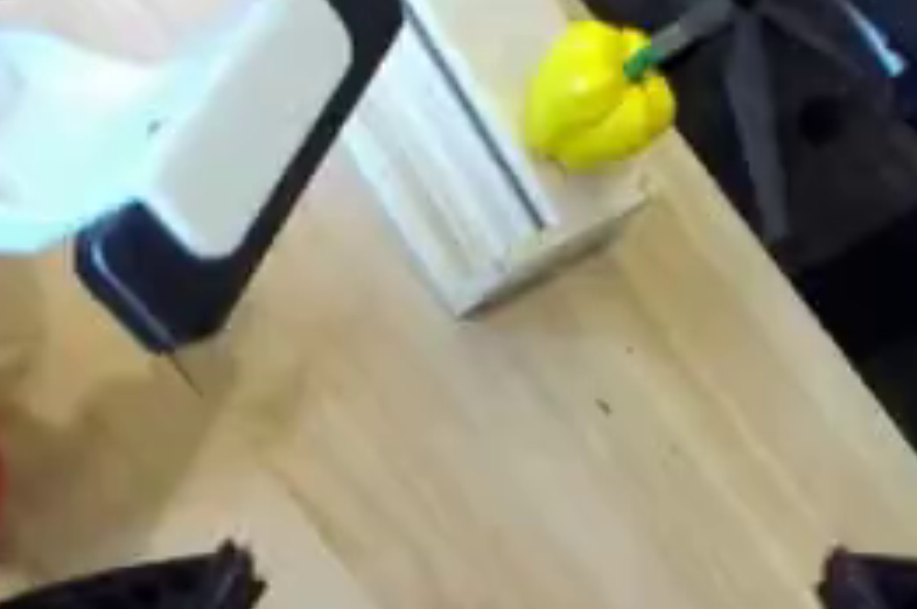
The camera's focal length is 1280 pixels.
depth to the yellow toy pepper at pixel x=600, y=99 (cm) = 54
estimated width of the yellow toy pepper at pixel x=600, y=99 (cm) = 6
